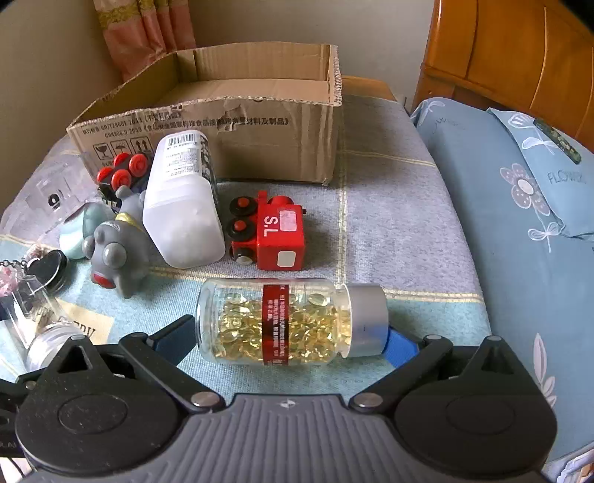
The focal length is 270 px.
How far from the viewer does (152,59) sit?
0.533m

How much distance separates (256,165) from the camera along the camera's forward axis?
0.218 meters

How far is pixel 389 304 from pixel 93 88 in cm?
86.2

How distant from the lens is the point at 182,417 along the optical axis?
0.051 meters

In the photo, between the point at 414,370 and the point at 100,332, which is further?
the point at 100,332

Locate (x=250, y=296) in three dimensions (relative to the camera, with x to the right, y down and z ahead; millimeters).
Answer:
(-16, 18, 118)

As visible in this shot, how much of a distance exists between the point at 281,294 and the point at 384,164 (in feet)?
0.656

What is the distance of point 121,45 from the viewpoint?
1.566 ft

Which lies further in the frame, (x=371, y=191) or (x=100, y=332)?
(x=371, y=191)

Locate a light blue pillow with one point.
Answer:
(564, 185)

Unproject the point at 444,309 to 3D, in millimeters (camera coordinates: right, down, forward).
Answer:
(109, 37, 167)

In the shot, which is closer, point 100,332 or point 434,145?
point 100,332

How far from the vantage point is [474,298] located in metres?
0.170

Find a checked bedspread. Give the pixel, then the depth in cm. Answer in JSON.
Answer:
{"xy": [390, 178], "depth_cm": 24.2}

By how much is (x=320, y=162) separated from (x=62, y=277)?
237mm

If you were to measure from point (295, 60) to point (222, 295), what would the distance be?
374 mm

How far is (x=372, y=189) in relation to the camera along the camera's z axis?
9.15 inches

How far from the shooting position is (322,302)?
4.68 inches

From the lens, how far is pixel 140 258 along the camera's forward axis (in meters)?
0.167

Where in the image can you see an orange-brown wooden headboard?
(512,55)
